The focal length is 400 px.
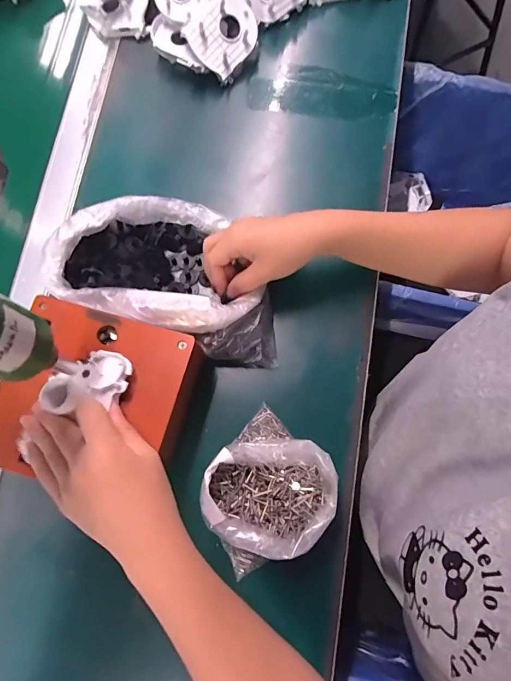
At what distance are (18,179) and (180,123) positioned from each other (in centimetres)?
87.8

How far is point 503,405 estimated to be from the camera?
23.9 centimetres

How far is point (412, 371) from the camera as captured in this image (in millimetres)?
346

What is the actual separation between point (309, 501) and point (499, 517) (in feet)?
0.51

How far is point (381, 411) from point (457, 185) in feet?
2.13

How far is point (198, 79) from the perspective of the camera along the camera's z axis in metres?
0.51

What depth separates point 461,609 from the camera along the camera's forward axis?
0.724 ft

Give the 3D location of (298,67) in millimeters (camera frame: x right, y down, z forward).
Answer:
(54, -328, 509)

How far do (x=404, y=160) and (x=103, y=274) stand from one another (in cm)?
70.2

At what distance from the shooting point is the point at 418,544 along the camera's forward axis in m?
0.27

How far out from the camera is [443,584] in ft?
0.77

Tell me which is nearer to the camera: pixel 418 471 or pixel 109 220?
pixel 418 471

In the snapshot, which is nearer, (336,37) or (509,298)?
(509,298)

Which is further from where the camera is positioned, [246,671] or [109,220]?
[109,220]

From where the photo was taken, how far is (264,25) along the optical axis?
52.2 centimetres

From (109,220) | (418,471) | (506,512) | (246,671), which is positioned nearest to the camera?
(506,512)

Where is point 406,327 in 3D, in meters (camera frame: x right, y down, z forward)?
(0.235, -0.017, 0.605)

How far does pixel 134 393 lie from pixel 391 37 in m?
0.53

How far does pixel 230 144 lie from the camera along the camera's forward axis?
498mm

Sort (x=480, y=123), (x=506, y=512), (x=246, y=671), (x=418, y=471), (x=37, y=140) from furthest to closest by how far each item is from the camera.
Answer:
(x=37, y=140) → (x=480, y=123) → (x=418, y=471) → (x=246, y=671) → (x=506, y=512)

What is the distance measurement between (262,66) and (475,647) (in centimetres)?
60.2

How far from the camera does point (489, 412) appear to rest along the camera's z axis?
24.8 cm

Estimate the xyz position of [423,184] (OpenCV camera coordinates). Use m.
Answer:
(0.353, -0.320, 0.837)
